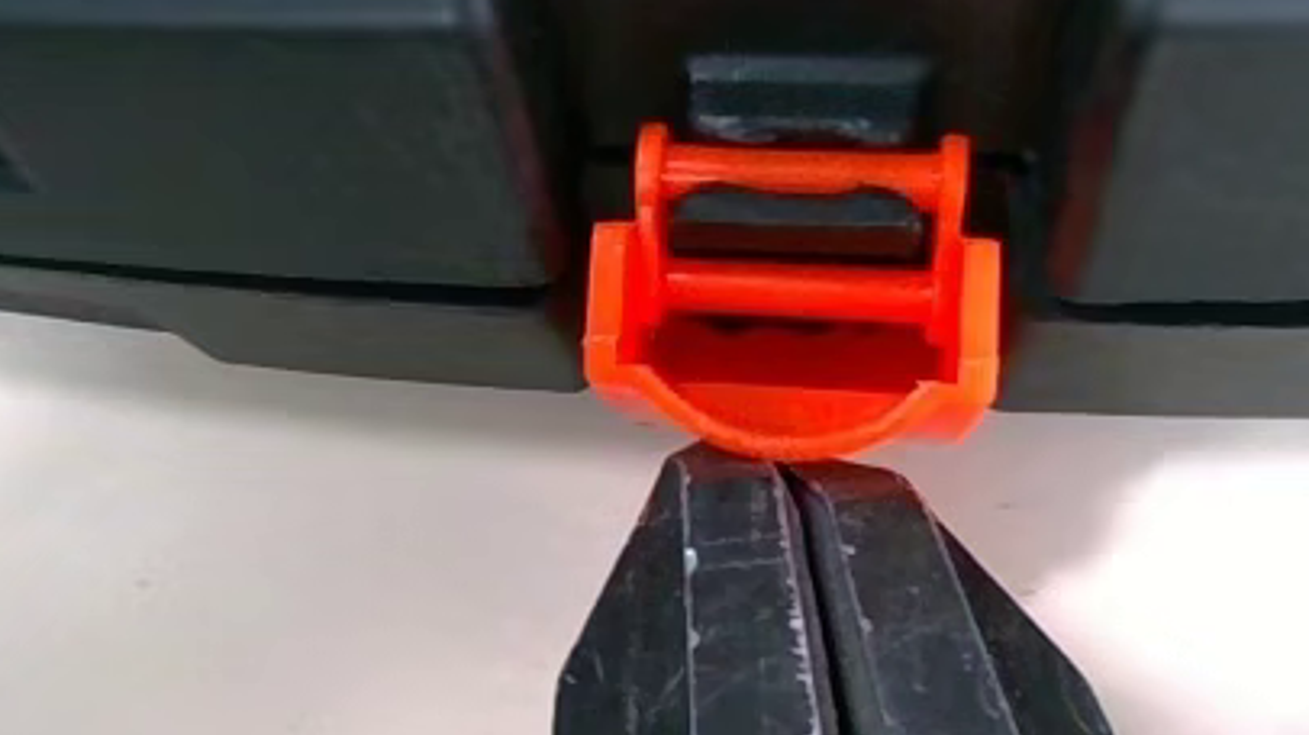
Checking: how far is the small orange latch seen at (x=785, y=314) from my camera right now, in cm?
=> 8.5
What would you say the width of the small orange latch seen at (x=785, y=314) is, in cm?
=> 2.6
